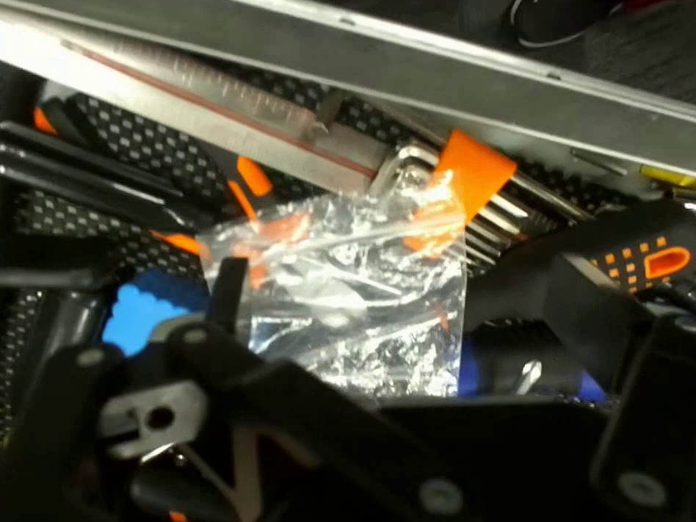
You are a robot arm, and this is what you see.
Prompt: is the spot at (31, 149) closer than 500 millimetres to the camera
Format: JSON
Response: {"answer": true}

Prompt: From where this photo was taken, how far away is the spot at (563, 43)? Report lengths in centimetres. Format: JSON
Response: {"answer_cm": 95.8}

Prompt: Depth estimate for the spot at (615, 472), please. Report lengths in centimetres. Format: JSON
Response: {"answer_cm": 7.3}

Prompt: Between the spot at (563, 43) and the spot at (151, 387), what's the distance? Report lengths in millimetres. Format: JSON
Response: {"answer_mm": 1034}

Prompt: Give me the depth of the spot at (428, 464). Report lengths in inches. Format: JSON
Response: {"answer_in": 2.9}

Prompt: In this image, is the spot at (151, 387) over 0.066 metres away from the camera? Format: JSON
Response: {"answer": true}

